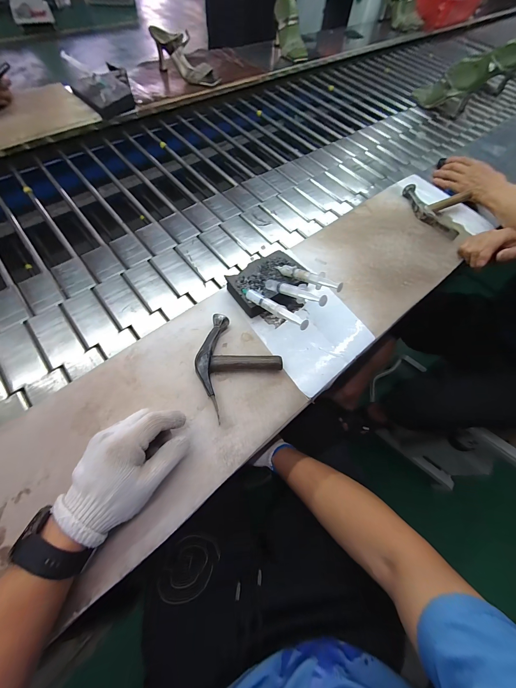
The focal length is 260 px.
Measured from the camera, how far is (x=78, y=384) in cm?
38.1

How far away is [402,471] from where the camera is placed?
958 mm

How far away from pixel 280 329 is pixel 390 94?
1.278 meters

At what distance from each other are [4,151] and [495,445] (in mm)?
1498

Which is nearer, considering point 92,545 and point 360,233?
point 92,545

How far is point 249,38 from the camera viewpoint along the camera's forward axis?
125.7 centimetres

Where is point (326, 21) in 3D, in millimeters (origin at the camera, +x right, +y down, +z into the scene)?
(399, -1891, 1510)

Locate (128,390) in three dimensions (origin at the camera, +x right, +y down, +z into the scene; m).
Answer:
(-0.191, 0.069, 0.380)

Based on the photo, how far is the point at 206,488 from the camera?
1.099 feet

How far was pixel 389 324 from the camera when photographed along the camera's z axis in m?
0.474

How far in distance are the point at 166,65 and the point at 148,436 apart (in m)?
1.222

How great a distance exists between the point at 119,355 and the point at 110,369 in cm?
2.6

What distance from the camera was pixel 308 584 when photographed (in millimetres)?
450

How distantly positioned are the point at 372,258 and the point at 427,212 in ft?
0.643

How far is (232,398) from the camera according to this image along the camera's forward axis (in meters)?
0.388

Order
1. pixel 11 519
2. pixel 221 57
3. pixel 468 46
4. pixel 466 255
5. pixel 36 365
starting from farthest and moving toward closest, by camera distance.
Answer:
pixel 468 46, pixel 221 57, pixel 466 255, pixel 36 365, pixel 11 519

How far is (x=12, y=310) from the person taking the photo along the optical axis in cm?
48.8

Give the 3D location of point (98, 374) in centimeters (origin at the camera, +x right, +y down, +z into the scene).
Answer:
(-24.3, 4.6, 39.2)

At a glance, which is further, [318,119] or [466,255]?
[318,119]

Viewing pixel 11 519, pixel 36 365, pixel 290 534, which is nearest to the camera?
pixel 11 519

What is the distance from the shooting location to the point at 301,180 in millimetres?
732

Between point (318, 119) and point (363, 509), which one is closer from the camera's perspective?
point (363, 509)

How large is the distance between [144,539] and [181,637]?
0.233 meters
